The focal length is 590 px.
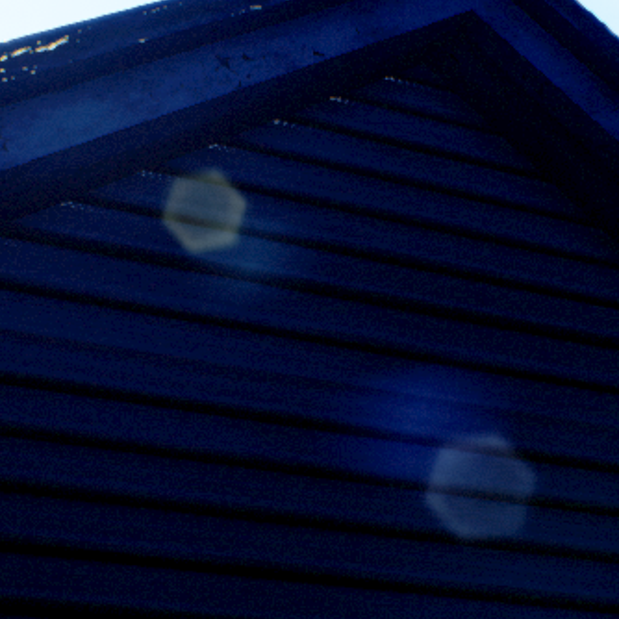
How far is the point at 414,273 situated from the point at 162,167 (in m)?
1.10

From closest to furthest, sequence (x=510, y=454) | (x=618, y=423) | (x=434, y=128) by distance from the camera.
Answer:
(x=510, y=454)
(x=618, y=423)
(x=434, y=128)

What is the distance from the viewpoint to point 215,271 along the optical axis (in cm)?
226

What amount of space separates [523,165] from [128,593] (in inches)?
95.0

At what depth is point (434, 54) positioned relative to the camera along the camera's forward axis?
285 cm

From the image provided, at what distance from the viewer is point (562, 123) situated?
7.72ft

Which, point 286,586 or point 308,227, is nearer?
point 286,586

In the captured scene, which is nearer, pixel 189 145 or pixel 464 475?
pixel 464 475

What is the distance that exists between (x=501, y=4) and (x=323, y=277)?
4.29ft

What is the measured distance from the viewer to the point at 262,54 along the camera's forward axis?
2.04 meters

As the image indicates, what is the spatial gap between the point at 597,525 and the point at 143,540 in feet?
5.35

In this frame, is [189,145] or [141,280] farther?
[189,145]

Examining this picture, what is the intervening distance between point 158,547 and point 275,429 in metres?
0.53

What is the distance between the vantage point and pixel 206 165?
2.44m

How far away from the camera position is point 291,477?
201cm

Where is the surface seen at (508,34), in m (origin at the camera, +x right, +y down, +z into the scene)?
(0.78, -1.08, 2.34)

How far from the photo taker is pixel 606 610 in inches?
80.5

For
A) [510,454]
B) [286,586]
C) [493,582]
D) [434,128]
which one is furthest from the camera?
[434,128]

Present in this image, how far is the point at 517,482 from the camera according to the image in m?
2.17

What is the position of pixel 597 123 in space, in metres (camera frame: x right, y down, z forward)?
(1.10, -0.71, 2.25)

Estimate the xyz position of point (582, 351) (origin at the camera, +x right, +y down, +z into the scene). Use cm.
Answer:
(115, 17, 245)

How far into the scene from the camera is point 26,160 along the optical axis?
1.71 metres

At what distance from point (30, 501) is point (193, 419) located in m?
0.55
